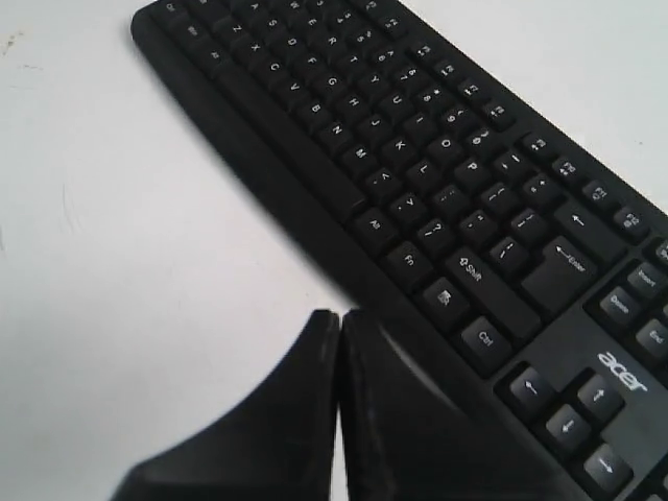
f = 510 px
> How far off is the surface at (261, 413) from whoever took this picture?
71 mm
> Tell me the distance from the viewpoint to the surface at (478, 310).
230 mm
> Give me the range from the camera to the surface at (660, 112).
313 mm
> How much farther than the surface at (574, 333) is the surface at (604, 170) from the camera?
37 mm
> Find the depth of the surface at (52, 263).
258 mm
